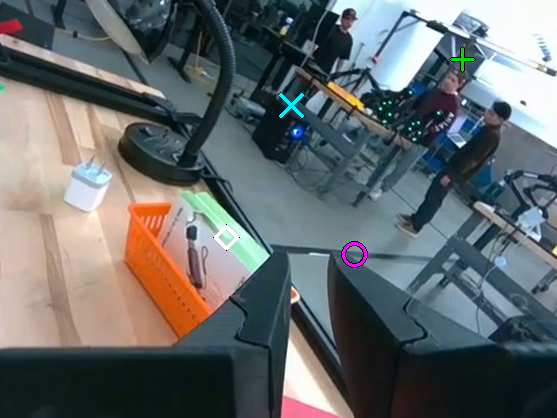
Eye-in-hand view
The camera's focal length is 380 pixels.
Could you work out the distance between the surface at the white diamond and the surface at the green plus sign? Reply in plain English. From the surface at the white diamond to the surface at the green plus sign it is 485 centimeters.
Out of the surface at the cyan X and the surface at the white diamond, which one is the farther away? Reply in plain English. Depth comparison of the surface at the cyan X and the surface at the white diamond: the farther is the surface at the cyan X.
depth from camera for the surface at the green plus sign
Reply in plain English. The distance between the lens and the surface at the green plus sign is 430 centimeters.
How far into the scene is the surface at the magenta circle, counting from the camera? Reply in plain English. Measured from the camera, the surface at the magenta circle is 280 centimeters away.
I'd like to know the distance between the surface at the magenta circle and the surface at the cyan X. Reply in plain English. Taking depth into account, the surface at the magenta circle and the surface at the cyan X are 151 centimeters apart.
